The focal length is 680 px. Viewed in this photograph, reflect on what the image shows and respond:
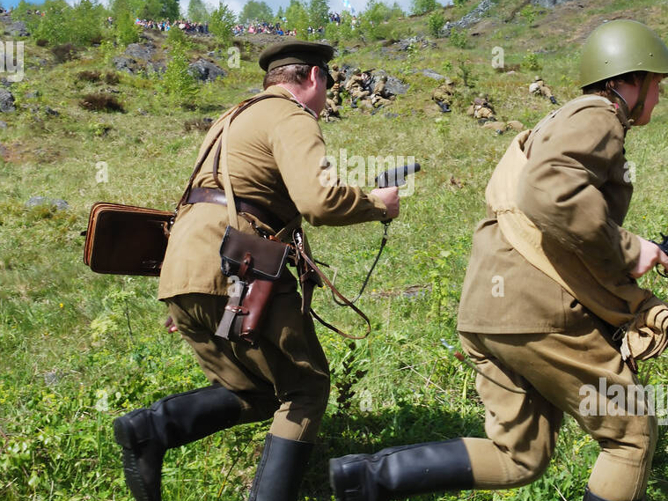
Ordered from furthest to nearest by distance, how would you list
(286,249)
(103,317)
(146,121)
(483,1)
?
(483,1) > (146,121) > (103,317) > (286,249)

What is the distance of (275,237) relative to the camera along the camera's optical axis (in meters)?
3.30

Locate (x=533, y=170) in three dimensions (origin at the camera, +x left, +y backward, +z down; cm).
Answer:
(-69, -233, -28)

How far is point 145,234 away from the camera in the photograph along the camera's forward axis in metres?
3.64

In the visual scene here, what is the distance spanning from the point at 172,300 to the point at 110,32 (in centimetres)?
5286

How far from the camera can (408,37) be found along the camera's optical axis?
7041 cm

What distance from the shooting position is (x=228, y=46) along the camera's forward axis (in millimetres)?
53551

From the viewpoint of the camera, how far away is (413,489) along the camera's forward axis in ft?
9.02

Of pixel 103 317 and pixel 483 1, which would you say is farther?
pixel 483 1

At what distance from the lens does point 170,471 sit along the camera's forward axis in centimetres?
377

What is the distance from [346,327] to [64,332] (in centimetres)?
312

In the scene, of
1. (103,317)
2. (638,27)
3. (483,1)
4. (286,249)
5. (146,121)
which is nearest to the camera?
(638,27)

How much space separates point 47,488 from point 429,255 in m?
4.25

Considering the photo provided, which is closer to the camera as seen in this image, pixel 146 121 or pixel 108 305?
pixel 108 305

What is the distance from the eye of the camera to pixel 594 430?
101 inches

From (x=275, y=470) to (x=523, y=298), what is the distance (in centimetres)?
149

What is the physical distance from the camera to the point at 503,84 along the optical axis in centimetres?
2669

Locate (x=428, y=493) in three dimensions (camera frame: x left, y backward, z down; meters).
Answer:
(-0.37, -2.74, 0.95)

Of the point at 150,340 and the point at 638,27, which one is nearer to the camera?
the point at 638,27

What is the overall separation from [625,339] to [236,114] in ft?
6.62

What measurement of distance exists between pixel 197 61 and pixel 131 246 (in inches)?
1657

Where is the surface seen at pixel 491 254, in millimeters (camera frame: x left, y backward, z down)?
(-615, -2644, 12)

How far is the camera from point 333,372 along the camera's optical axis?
3893 mm
